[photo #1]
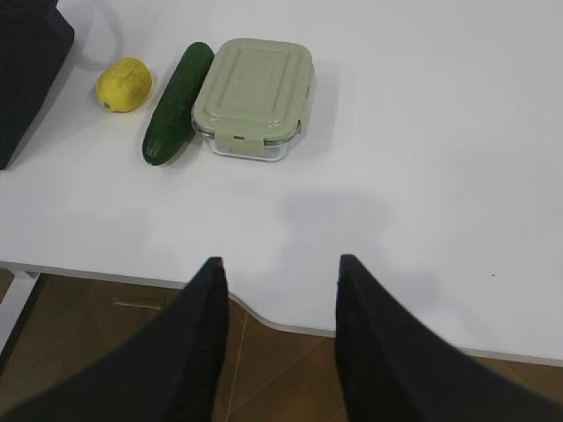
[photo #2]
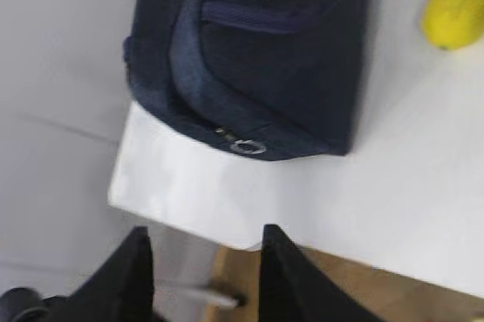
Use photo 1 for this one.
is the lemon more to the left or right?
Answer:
left
